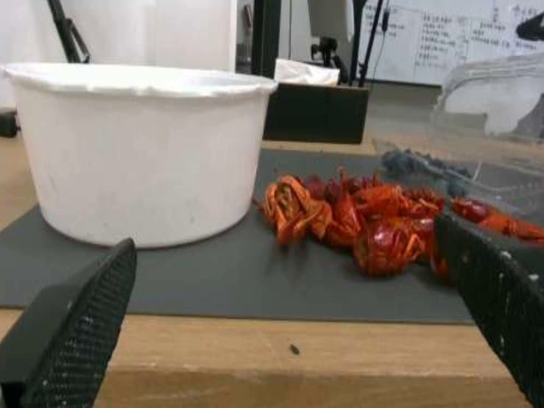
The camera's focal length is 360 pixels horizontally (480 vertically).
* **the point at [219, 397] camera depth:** 0.18 m
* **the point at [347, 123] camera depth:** 0.67 m
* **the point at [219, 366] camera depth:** 0.18 m
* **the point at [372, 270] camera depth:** 0.25 m
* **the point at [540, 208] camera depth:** 0.40 m
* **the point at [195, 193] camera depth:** 0.26 m
